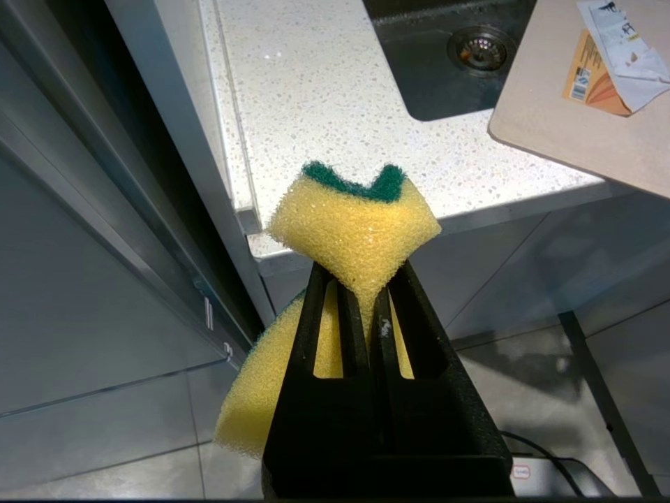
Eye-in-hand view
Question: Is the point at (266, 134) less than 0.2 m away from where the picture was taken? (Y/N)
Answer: N.

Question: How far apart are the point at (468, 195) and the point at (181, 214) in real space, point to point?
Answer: 0.231 m.

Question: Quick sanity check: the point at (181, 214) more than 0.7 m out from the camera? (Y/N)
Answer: N.

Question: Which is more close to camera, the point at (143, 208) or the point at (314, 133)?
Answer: The point at (143, 208).

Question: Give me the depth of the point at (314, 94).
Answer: 0.425 m.

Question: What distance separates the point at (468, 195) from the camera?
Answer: 0.382 m.

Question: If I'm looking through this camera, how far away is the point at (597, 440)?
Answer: 1.105 m.

